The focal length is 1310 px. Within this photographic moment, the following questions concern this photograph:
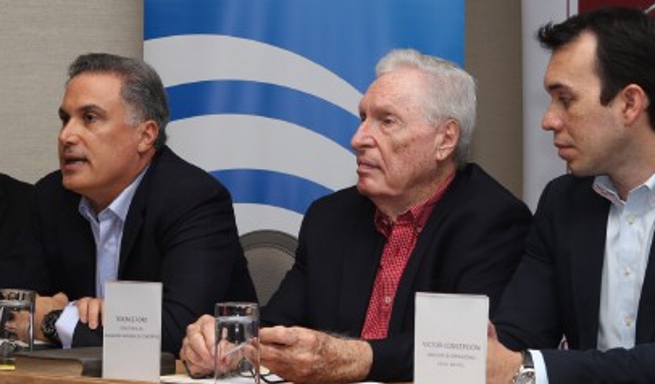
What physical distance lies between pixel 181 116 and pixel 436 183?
1.60 m

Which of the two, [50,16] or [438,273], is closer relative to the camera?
[438,273]

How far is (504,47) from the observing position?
4.95m

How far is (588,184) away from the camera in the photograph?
2.54 metres

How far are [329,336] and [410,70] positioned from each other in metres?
0.94

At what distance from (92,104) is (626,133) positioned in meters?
1.34

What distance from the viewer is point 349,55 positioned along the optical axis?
4.35 meters

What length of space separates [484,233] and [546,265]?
0.87ft

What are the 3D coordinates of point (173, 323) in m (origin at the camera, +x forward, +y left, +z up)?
(2.81, 0.33, -0.28)

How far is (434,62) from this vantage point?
9.92 ft

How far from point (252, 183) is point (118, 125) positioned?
50.1 inches

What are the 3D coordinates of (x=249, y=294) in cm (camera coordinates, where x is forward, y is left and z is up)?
(322, 19, -25)

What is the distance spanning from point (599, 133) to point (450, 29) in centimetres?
198

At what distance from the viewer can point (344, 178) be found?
14.3 feet

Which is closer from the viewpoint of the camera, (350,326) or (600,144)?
(600,144)

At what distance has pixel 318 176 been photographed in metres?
4.39

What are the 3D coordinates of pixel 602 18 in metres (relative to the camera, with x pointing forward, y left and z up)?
(2.47, -0.52, 0.33)

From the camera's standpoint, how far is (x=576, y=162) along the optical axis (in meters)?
2.44

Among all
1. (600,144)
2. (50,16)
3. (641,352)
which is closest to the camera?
(641,352)

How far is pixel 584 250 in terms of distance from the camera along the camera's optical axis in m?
2.41

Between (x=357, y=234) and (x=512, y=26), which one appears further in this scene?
(x=512, y=26)

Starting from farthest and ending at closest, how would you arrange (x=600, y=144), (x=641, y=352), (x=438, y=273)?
(x=438, y=273), (x=600, y=144), (x=641, y=352)

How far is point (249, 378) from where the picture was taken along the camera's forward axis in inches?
89.7
